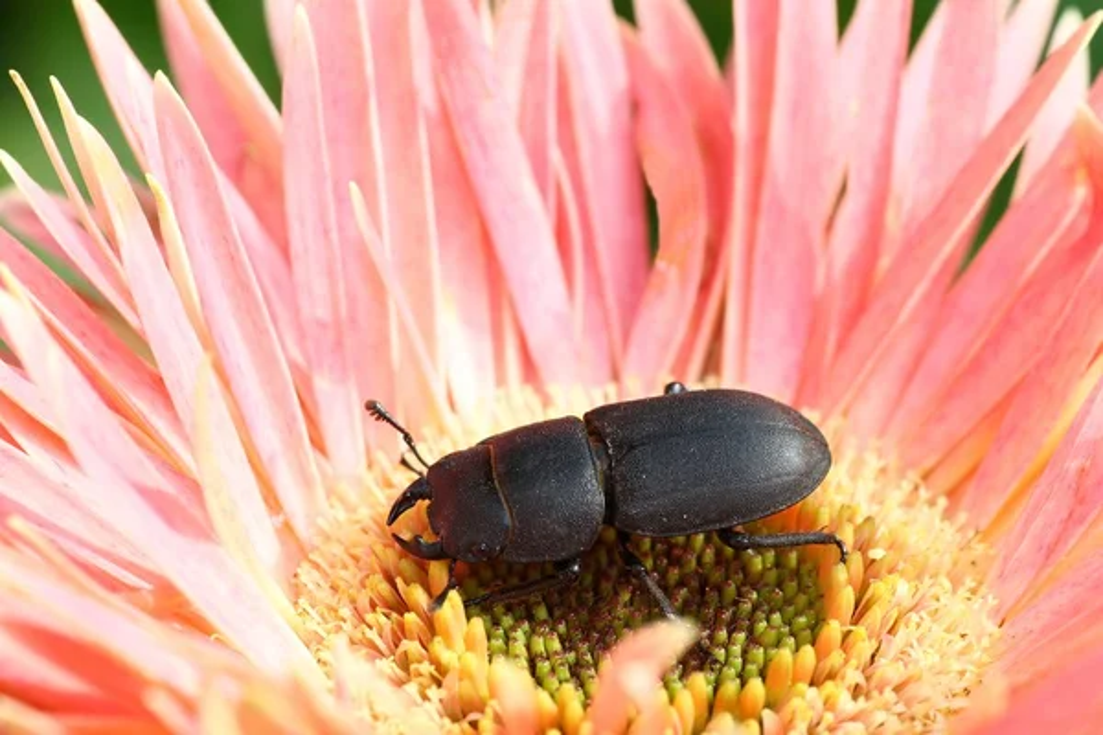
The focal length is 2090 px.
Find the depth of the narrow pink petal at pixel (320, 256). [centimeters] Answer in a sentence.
The image puts the narrow pink petal at pixel (320, 256) at a depth of 12.2 cm.
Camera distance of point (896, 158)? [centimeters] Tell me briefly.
Point (896, 158) lies at roughly 12.9 cm from the camera.
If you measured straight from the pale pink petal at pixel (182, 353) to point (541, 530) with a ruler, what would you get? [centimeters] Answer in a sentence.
In the real scene, the pale pink petal at pixel (182, 353) and point (541, 530) are separated by 2.1 cm, point to point.
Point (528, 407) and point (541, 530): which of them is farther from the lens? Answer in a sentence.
Out of point (528, 407) and point (541, 530), the one further from the camera is point (528, 407).
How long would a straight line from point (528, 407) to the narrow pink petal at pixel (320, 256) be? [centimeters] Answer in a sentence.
Taking depth into account, point (528, 407) and the narrow pink petal at pixel (320, 256) are 1.8 cm apart.
